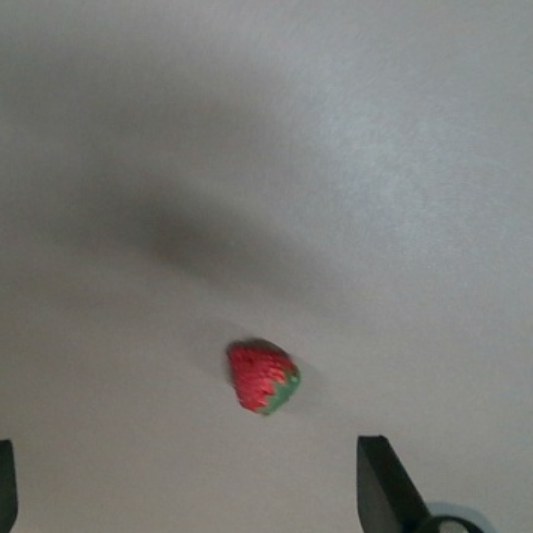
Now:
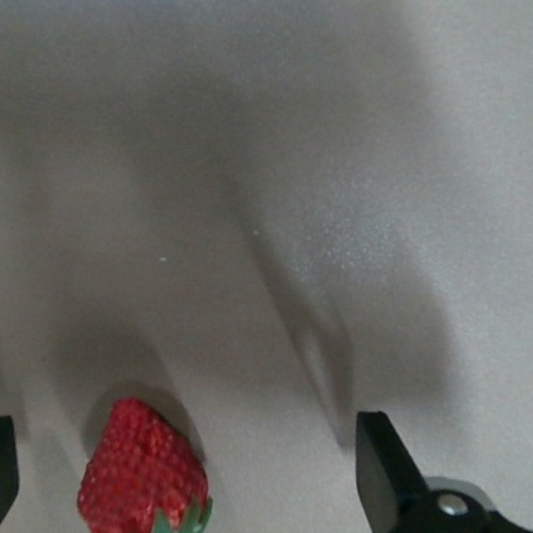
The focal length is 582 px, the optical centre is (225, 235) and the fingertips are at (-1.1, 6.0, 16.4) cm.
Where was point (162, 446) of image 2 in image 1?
[259, 357]
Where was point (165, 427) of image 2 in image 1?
[256, 350]
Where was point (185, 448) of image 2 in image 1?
[270, 352]
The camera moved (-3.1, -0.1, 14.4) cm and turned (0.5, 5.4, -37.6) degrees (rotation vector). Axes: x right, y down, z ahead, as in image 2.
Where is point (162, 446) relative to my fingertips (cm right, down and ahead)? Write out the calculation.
Same point in image 1: (259, 357)
Lens distortion: small
Corrected for the turn = (259, 357) rotated by (-0.5, -5.4, 37.6) degrees = (124, 341)
Disparity in y = 341 − 446 = -105 px
Pixels from centre = 341 − 235 = 106 px
Depth = (focal length × move down − pixels from centre × move ahead) / disparity = (582 × (-0.1) − 106 × 14.4) / (-105) = (-58.2 − 1526.4) / (-105) = -1584.6 / (-105) = 15.1 cm
Right of the camera = (x − centre x) × depth / focal length = (162 − 225) × 15.1 / 582 = -1.6 cm
Down from the camera = (y − centre y) × depth / focal length = (446 − 235) × 15.1 / 582 = 5.5 cm
From the fingertips = (right, down, depth) − fingertips = (-1.6, 5.5, 15.1) − (-1.1, 6.0, 16.4) = (-0.5, -0.5, -1.3) cm
Would closing now pinch that exact spot? yes
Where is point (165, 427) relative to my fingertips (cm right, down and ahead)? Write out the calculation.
Same point in image 1: (256, 350)
Lens distortion: small
Corrected for the turn = (256, 350) rotated by (-0.5, -5.4, 37.6) degrees = (126, 333)
Disparity in y = 333 − 427 = -94 px
Pixels from centre = 333 − 235 = 98 px
Depth = (focal length × move down − pixels from centre × move ahead) / disparity = (582 × (-0.1) − 98 × 14.4) / (-94) = (-58.2 − 1411.2) / (-94) = -1469.4 / (-94) = 15.6 cm
Right of the camera = (x − centre x) × depth / focal length = (165 − 225) × 15.6 / 582 = -1.6 cm
Down from the camera = (y − centre y) × depth / focal length = (427 − 235) × 15.6 / 582 = 5.1 cm
From the fingertips = (right, down, depth) − fingertips = (-1.6, 5.1, 15.6) − (-1.1, 6.0, 16.4) = (-0.5, -0.9, -0.8) cm
Would closing now pinch that exact spot? yes
